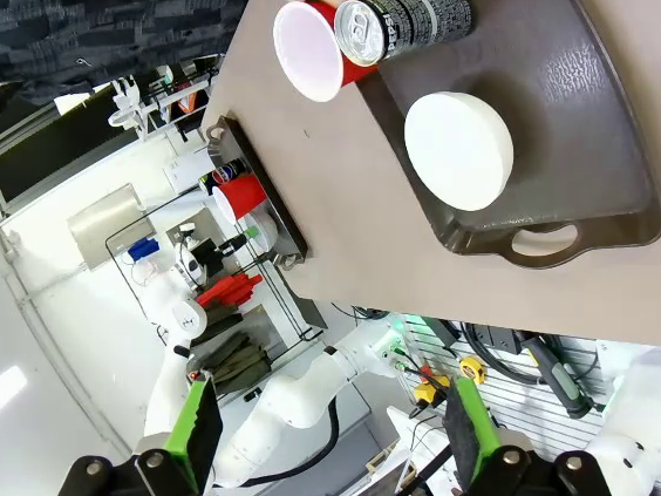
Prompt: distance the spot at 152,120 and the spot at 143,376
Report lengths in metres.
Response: approximately 2.307m

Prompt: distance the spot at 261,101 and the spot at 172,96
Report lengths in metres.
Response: approximately 2.151m

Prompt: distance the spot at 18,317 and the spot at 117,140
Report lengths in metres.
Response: approximately 1.833m

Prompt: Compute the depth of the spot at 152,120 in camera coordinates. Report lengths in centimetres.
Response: approximately 297.5cm

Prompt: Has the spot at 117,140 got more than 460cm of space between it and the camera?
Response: no

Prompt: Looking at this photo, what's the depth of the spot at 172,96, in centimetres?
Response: approximately 256.9cm

